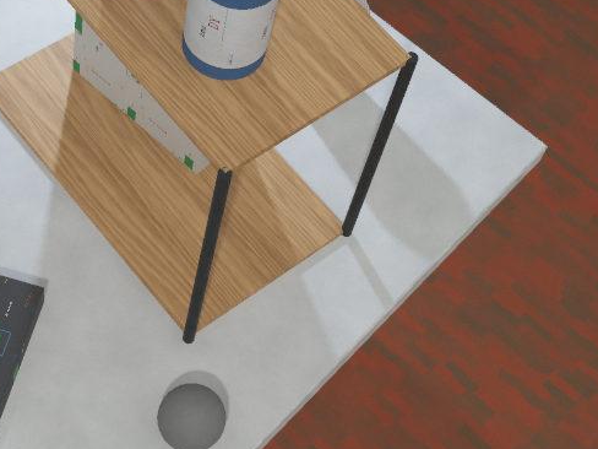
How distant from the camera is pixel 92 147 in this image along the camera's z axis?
133.7 centimetres

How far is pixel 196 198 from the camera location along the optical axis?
4.356 feet

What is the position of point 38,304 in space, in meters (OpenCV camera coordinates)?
(-0.221, 0.068, 1.228)

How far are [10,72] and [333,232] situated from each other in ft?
1.12

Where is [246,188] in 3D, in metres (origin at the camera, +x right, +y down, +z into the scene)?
(-0.048, -0.034, 1.342)

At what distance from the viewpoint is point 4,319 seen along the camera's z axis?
121.1 cm

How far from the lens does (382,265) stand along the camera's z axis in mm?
1331

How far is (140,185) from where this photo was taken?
1325 mm

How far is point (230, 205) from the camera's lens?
1.33 meters

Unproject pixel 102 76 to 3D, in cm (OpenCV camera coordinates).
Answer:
(-18.4, -13.8, 134.7)

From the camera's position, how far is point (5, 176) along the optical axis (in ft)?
4.31

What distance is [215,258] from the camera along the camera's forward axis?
1299 millimetres

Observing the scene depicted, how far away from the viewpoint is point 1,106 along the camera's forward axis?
1.34 m
